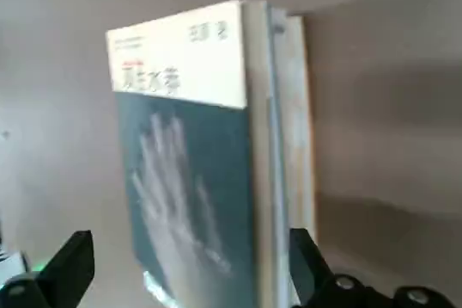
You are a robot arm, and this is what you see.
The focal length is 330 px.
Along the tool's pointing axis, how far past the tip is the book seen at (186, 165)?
Still 0.061 m.
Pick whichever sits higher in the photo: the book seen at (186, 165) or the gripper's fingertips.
In the photo, the book seen at (186, 165) appears higher than the gripper's fingertips.
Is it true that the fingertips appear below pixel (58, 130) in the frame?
Yes.
